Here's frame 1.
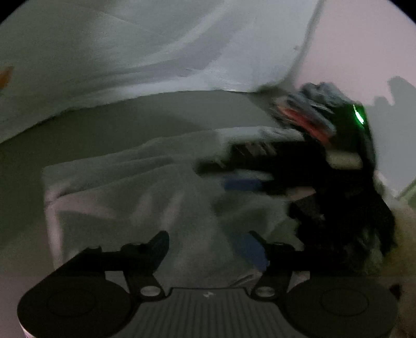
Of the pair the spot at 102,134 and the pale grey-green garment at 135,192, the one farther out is the spot at 102,134.
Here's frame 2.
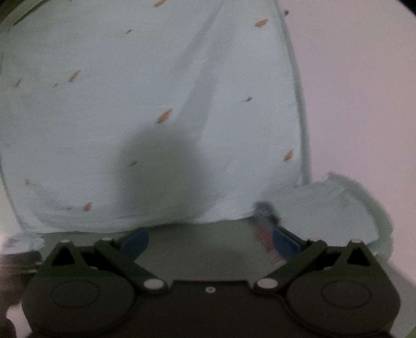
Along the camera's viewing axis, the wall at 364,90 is 15.9in out.
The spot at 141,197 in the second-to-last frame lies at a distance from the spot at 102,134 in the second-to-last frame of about 6.8in.
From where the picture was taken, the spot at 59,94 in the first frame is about 10.6in away.
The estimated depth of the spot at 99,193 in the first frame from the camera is 9.1in.
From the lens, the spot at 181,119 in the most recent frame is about 25.3in away.
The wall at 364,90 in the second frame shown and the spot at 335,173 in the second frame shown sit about 12.8in from each other.
